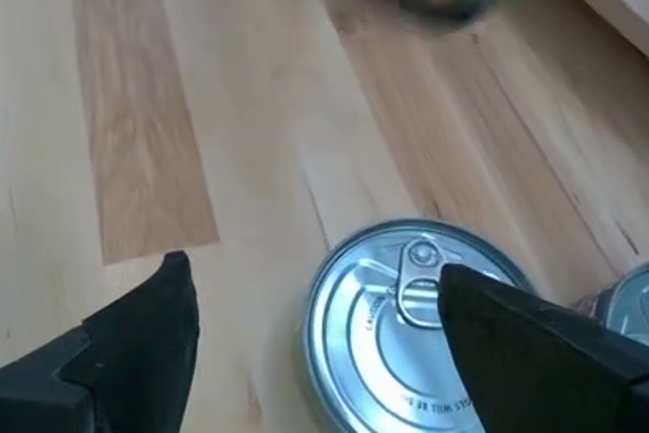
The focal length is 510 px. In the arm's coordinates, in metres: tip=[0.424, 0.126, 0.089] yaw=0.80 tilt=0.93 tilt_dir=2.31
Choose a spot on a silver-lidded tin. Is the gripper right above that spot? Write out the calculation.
Silver-lidded tin: pixel (414, 326)
Going straight down, the gripper lands at: (297, 358)
Error right in the picture: about 0.038 m
Error up in the picture: about 0.011 m
Picture right, in the arm's axes = (cos(yaw), sin(yaw)) = (cos(0.80), sin(0.80)) = (0.697, 0.717)
Picture up, in the arm's axes = (-sin(yaw), cos(yaw)) = (-0.717, 0.697)
Move = error right * picture right + error up * picture up = 0.038 * (0.697, 0.717) + 0.011 * (-0.717, 0.697) = (0.019, 0.035) m
Target = tip + move = (0.424, 0.126) + (0.019, 0.035) = (0.443, 0.161) m
Distance to move = sqrt(0.019^2 + 0.035^2) = 0.040 m
Lined up (within 0.02 m)? 0.040 >= 0.02, so no
